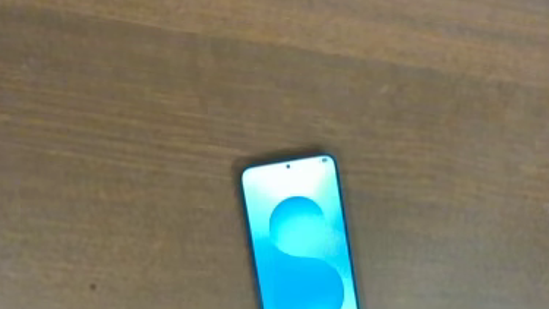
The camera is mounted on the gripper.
Prompt: how far away is point x=210, y=66 from the camera in this shot
Give it in centimeters. Format: JSON
Response: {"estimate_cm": 36.2}

Prompt: If I'm looking through this camera, how far away is point x=138, y=57? Give it in centimeters. Format: JSON
Response: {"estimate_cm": 35.1}

Prompt: What's the camera depth reading for point x=489, y=87? Give it in centimeters. Format: JSON
Response: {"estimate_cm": 41.3}

Prompt: Find the distance between point x=138, y=57 and point x=489, y=87. Give it in centimeters. Format: JSON
Response: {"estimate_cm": 28.9}

Prompt: depth of point x=382, y=114
Give it in centimeters. Format: JSON
Response: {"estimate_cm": 39.0}

Prompt: I want to know how far point x=470, y=154 is from the camera. Give it in centimeters. Format: JSON
Response: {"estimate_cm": 40.4}

